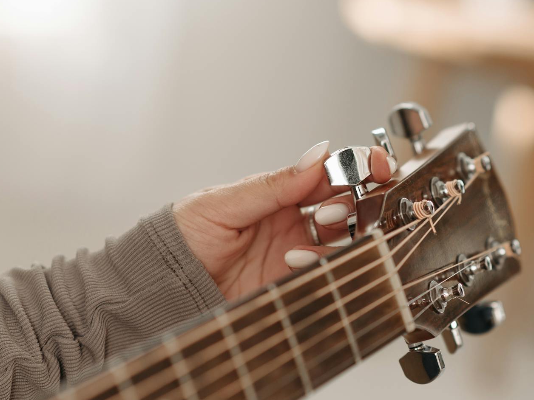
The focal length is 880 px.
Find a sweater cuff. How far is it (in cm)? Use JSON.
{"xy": [183, 259], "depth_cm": 50.3}
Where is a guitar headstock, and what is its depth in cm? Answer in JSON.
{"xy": [441, 235], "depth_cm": 45.8}
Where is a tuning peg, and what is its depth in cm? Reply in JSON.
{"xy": [349, 169], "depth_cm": 44.7}
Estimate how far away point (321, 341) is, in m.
0.407
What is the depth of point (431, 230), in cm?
45.1
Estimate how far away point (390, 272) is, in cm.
42.7
